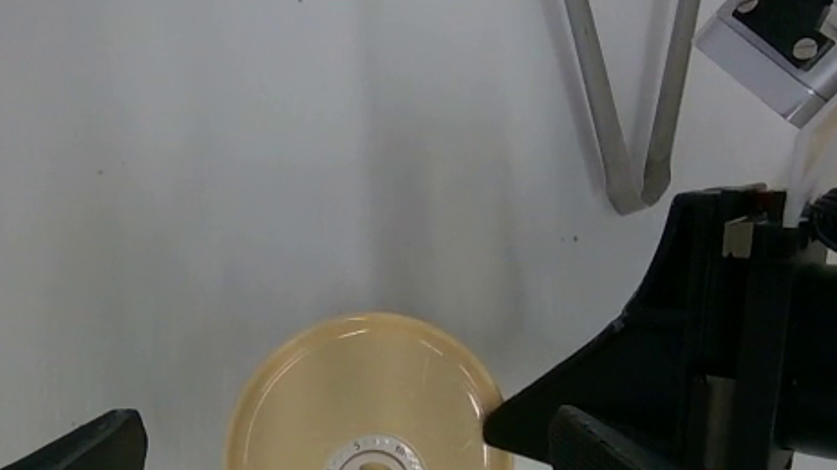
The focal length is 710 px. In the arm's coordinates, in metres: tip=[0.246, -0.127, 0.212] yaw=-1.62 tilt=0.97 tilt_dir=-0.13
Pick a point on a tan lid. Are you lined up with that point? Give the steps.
Tan lid: pixel (369, 458)
Spot straight below the gripper: (306, 417)
Error right in the image: about 0.025 m
Error up in the image: about -0.016 m
Image right, in the arm's axes = (cos(yaw), sin(yaw)) = (cos(-1.62), sin(-1.62)) = (-0.049, -0.999)
Image up, in the arm's axes = (-sin(yaw), cos(yaw)) = (0.999, -0.049)
Move = error right * image right + error up * image up = 0.025 * (-0.049, -0.999) + (-0.016) * (0.999, -0.049) = (-0.017, -0.024) m
Goal = tip + move = (0.246, -0.127) + (-0.017, -0.024) = (0.229, -0.151) m
Distance to move = sqrt((-0.017)^2 + (-0.024)^2) = 0.029 m
Lined up (within 0.02 m)? 0.029 >= 0.02, so no
